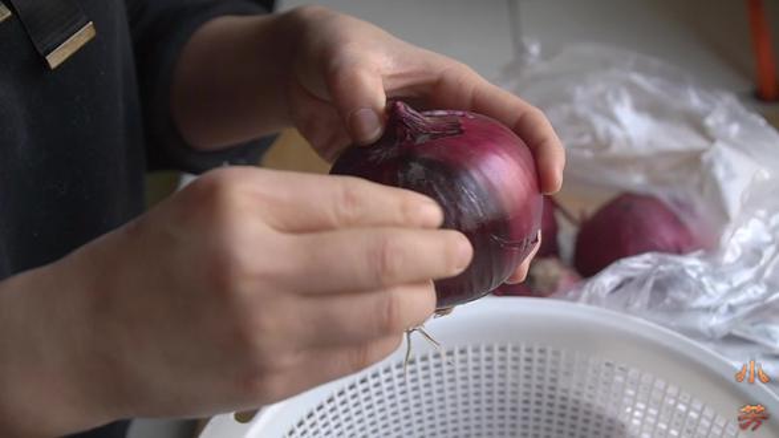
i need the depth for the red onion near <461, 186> 48.7 centimeters from the camera.
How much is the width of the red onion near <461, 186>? About 7.8 centimeters across.
